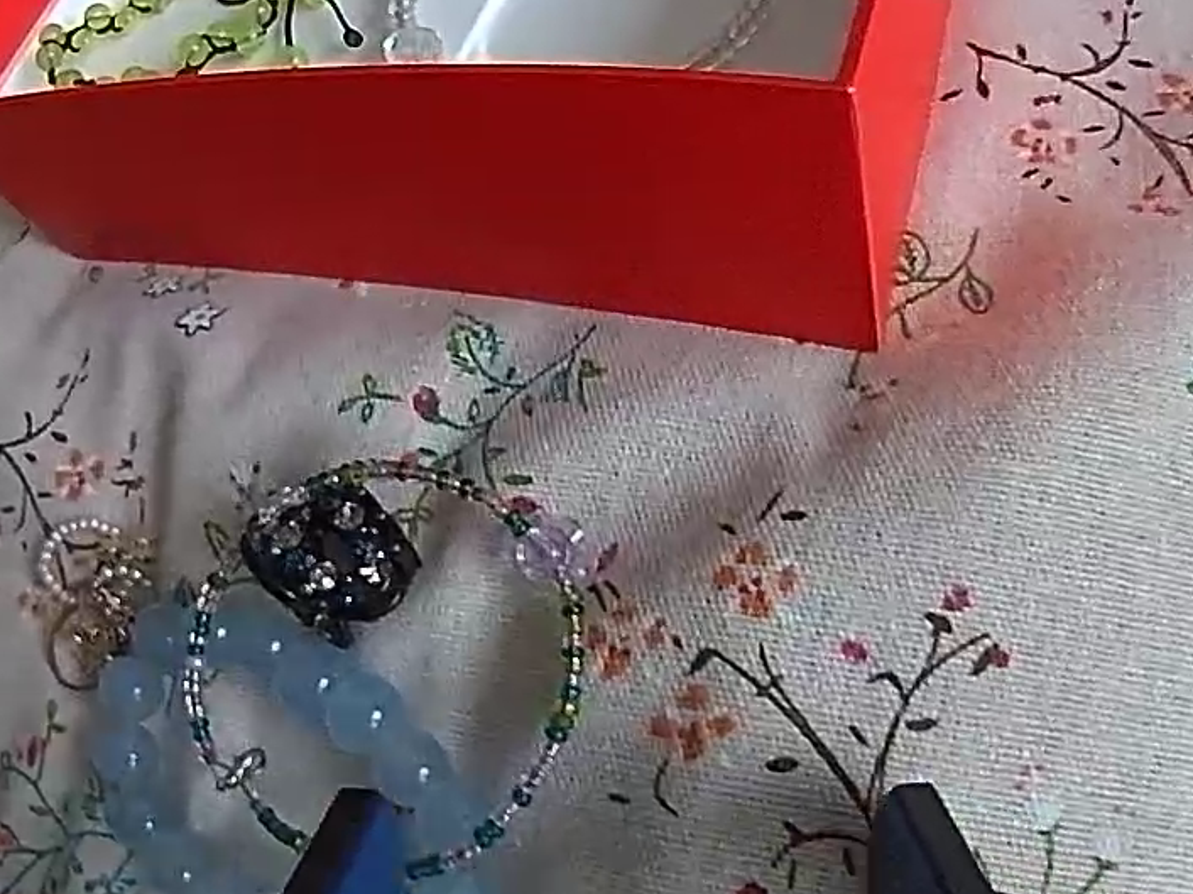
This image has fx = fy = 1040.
The black ornament at (323, 555) — depth? Answer in a sentence. From where the picture was taken, the black ornament at (323, 555) is about 14.4 cm away.
Camera-to-red box at (465, 185) range? Answer in a sentence. Measured from the camera, the red box at (465, 185) is 13.5 cm away.
open gripper how much for the black ornament at (323, 555)? Answer in a sentence. The true width of the black ornament at (323, 555) is 2.1 cm.
